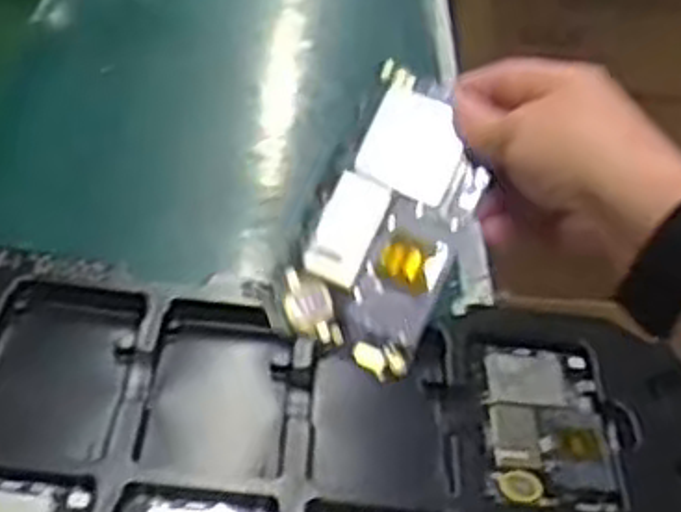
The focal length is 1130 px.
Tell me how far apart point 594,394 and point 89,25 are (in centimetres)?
56.0

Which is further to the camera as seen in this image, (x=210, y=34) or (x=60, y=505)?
(x=210, y=34)

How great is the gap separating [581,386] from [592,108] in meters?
0.237

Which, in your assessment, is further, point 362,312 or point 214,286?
point 214,286

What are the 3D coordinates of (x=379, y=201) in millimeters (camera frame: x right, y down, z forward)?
(17, -23, 482)

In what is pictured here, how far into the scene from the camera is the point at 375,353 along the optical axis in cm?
46.8

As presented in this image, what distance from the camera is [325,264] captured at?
478mm

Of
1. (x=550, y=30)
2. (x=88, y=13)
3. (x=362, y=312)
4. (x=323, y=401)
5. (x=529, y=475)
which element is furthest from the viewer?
(x=550, y=30)

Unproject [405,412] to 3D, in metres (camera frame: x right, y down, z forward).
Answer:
(0.035, 0.085, 0.610)

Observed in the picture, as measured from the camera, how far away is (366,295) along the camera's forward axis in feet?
1.552

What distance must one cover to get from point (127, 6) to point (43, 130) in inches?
8.71

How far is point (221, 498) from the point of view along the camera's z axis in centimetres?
51.7

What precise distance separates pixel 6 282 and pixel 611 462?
335mm

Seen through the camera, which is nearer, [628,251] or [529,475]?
[628,251]

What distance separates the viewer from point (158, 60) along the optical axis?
0.965 m

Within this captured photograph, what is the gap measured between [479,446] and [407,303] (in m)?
0.130

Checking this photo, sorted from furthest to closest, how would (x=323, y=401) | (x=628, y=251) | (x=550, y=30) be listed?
(x=550, y=30), (x=323, y=401), (x=628, y=251)

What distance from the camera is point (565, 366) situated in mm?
638

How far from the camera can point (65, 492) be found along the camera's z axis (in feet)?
1.669

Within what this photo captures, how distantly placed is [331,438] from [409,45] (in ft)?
1.668

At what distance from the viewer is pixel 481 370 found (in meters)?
0.627

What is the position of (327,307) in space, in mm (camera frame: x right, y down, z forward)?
(-5, 21, 474)

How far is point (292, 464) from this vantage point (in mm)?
540
